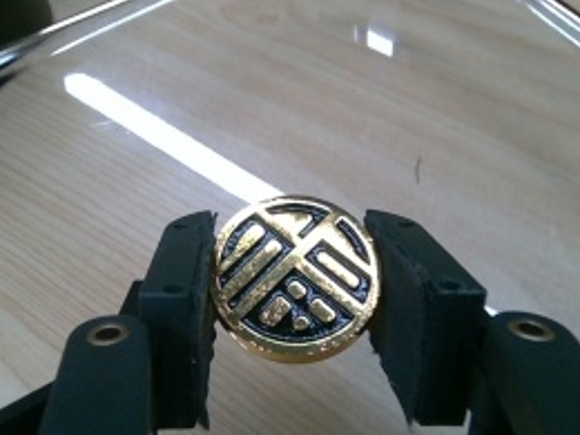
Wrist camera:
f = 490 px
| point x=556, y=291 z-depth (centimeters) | 15 |
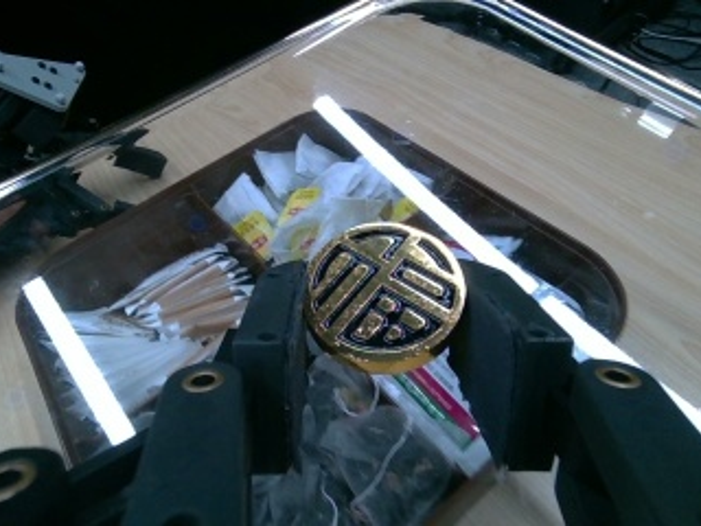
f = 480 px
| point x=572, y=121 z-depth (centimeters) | 41 |
